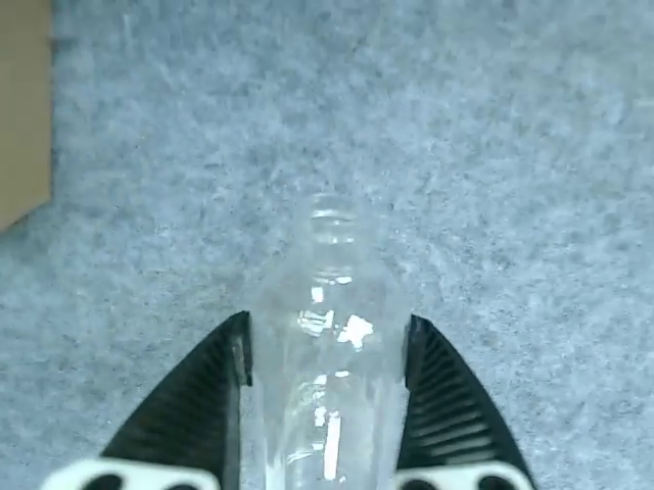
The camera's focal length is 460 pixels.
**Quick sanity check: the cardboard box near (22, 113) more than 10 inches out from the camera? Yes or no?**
No

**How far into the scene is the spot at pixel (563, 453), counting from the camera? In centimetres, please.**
The camera sees the spot at pixel (563, 453) at a depth of 21 centimetres.

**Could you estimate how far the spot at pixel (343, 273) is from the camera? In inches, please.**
From the lens, the spot at pixel (343, 273) is about 7 inches away.

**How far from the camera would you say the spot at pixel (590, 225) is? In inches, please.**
The spot at pixel (590, 225) has a depth from the camera of 7 inches.

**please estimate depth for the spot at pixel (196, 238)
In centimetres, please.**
From the viewpoint of this photo, the spot at pixel (196, 238) is 17 centimetres away.

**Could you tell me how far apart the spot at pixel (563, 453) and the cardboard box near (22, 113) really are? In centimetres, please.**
Taking depth into account, the spot at pixel (563, 453) and the cardboard box near (22, 113) are 25 centimetres apart.

